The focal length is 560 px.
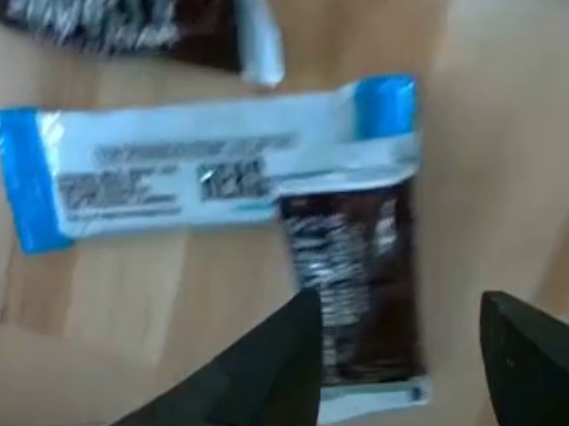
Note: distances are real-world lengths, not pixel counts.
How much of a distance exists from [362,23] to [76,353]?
11.3cm

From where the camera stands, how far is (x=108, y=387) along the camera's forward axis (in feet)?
0.520

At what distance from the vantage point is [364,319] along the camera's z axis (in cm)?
13.7

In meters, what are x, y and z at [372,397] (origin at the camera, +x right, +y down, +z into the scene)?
(0.024, 0.050, 0.147)

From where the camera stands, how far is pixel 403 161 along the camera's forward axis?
120 millimetres

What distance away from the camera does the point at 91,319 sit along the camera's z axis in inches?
5.98

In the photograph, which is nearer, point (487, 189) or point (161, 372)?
point (487, 189)

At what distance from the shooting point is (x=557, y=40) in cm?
11.5

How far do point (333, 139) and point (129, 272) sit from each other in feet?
0.207

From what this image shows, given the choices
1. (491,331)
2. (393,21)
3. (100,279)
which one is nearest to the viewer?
(491,331)

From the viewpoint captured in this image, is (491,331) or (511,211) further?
(511,211)

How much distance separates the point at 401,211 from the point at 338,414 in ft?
0.205

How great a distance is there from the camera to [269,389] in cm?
6.8

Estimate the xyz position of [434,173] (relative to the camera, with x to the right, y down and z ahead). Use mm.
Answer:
(36, -9, 129)

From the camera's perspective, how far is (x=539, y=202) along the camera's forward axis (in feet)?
0.418

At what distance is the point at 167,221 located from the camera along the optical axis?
5.34 inches
